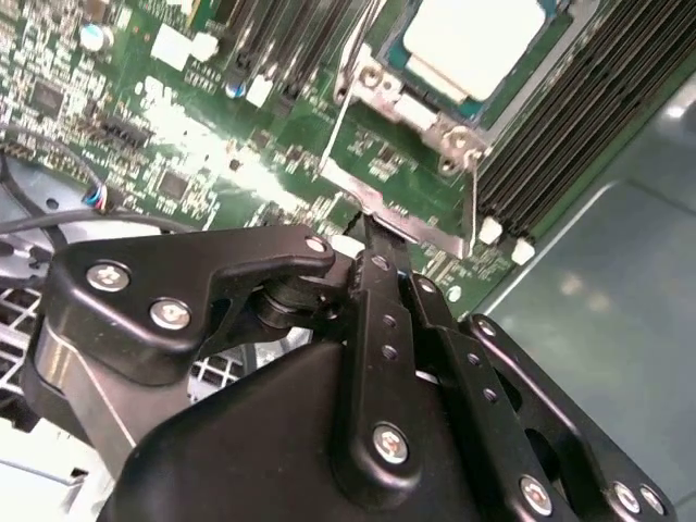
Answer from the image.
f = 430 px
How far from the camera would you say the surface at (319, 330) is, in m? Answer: About 0.113 m.
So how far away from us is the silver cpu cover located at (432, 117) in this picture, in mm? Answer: About 179 mm.
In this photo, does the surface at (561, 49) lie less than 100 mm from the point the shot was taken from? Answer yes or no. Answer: No.
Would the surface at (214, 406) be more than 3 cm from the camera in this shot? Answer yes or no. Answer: Yes.
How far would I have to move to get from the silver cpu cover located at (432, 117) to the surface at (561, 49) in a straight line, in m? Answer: About 0.057 m.
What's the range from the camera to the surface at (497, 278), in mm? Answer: About 224 mm.
